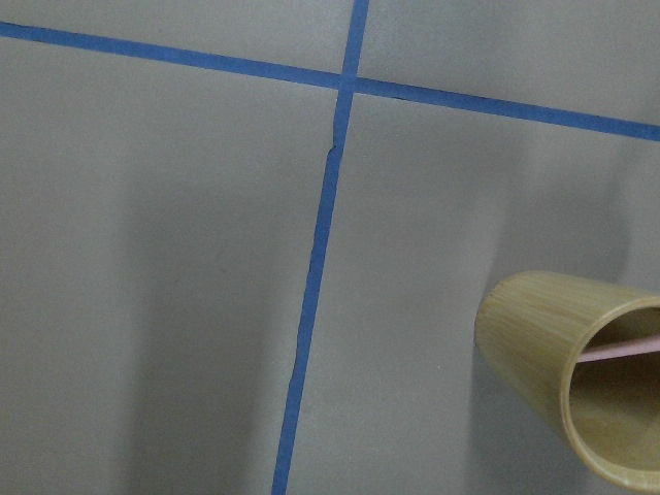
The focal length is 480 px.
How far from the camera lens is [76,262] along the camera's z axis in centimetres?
32.8

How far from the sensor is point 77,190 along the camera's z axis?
12.84 inches

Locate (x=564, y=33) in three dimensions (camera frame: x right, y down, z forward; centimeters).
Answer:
(15.5, -14.1, 31.6)

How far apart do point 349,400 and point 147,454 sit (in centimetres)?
14.6

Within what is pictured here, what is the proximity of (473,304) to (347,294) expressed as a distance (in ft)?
0.28

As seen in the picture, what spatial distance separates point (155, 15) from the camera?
12.61 inches

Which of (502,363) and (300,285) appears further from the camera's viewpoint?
(300,285)

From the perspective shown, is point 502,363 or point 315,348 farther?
point 315,348

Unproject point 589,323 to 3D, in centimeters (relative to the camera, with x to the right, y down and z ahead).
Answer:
(10.7, 3.2, 19.8)

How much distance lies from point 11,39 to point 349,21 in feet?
0.75

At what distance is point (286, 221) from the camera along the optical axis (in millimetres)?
325

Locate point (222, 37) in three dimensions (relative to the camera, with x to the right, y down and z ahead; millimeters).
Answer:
(-73, -140, 320)

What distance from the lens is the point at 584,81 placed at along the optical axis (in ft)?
1.04

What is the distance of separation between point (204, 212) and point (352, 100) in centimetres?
12.6

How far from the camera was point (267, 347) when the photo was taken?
329 millimetres

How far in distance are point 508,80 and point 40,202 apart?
328mm

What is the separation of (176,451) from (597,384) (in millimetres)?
279

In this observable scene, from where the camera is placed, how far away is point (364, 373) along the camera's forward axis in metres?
0.33

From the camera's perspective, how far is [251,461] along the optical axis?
0.33 meters

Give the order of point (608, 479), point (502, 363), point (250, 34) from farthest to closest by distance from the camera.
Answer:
point (250, 34) > point (502, 363) > point (608, 479)

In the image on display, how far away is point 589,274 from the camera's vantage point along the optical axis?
0.32 m

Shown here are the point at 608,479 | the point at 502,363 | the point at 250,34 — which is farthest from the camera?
the point at 250,34

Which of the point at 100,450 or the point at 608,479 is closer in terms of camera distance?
the point at 608,479
